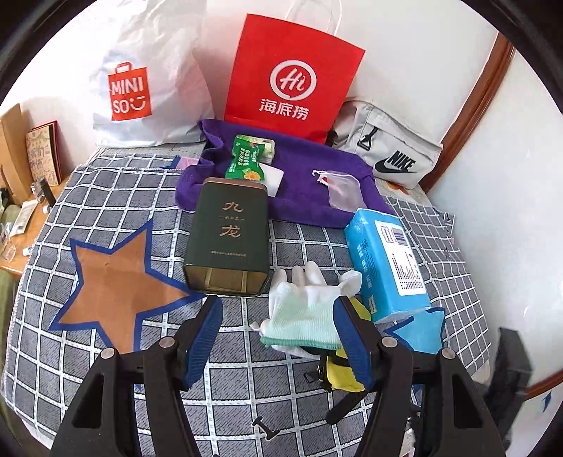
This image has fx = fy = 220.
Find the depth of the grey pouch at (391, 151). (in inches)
17.0 inches
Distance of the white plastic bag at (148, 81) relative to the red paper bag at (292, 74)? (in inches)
9.7 inches
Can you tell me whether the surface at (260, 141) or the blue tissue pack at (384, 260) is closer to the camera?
The blue tissue pack at (384, 260)
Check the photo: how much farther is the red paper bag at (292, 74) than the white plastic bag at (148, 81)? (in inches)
3.8 inches
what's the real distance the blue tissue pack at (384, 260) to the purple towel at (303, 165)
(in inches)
9.9 inches
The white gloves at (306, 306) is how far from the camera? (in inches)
7.7 inches
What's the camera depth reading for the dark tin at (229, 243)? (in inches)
7.7 inches
